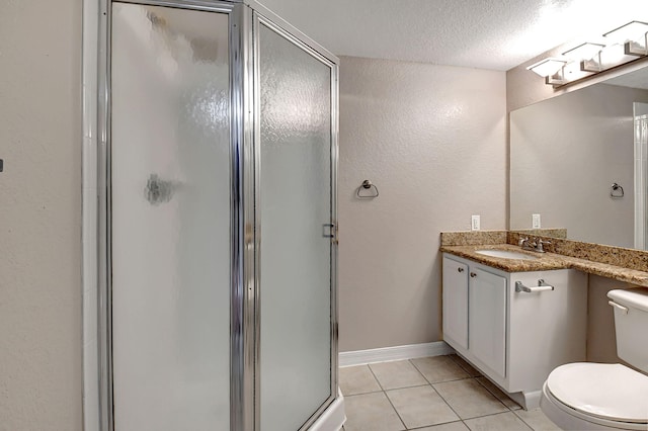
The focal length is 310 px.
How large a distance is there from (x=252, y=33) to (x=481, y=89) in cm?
209

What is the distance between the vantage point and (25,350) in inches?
32.4

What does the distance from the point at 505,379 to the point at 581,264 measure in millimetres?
806

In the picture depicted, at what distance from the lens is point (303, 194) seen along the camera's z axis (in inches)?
59.6

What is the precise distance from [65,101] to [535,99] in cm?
276

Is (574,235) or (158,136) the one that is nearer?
(158,136)

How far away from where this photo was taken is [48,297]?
875mm

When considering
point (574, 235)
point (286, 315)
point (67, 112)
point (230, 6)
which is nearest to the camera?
point (67, 112)

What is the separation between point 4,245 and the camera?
772 millimetres

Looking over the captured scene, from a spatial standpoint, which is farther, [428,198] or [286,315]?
[428,198]

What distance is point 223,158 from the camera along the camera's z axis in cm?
113

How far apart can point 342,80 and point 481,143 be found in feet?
4.03

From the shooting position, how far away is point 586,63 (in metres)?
1.93

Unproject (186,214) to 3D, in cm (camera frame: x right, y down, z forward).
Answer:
(-49, 0, 111)

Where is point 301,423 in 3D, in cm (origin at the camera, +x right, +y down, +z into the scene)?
(-11, 99, 149)

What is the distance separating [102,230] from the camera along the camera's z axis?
103 centimetres

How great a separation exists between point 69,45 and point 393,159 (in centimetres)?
195

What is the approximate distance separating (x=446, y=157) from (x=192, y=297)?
2.11m

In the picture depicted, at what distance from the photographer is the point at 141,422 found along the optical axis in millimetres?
1093

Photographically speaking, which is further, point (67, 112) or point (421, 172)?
point (421, 172)

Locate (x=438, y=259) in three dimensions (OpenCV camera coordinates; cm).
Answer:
(92, 35, 251)

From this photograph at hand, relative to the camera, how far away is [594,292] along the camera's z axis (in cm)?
191

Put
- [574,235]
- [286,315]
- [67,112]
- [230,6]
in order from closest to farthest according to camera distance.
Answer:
1. [67,112]
2. [230,6]
3. [286,315]
4. [574,235]
